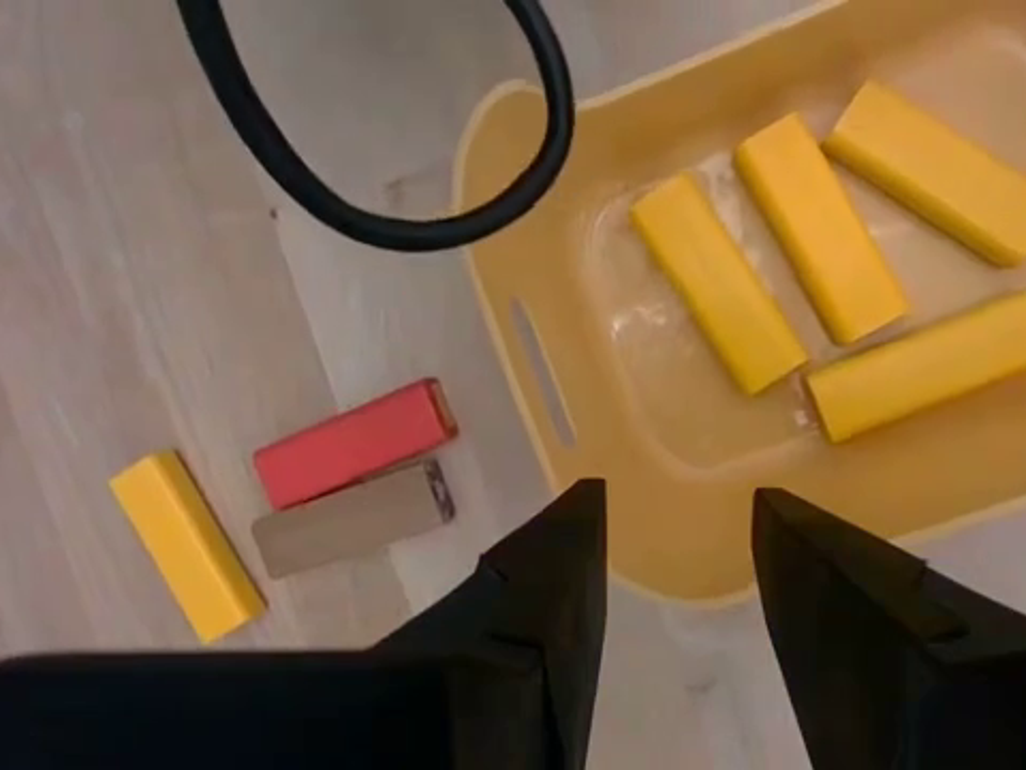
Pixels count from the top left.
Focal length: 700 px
Which way would a fan aimed from the yellow block near column 163, row 503 at the red block near column 400, row 426 push the air, left or right as seen by the camera?
Options: right | left
right
To slide the red block near column 400, row 426 horizontally in the image until it touches the yellow block near column 163, row 503, which way does the red block near column 400, row 426 move, right or left?
Options: right | left
left
